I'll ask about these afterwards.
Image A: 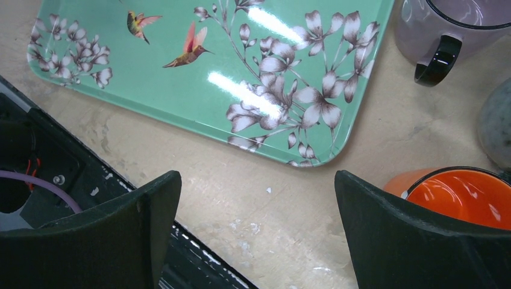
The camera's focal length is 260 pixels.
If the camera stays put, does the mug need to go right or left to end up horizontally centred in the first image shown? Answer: left
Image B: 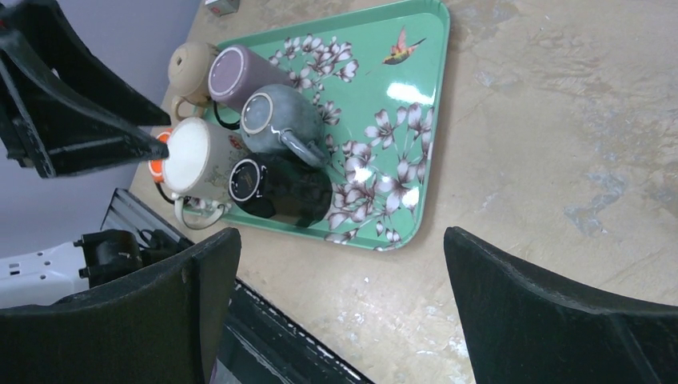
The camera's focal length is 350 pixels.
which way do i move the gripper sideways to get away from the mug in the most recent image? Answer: right
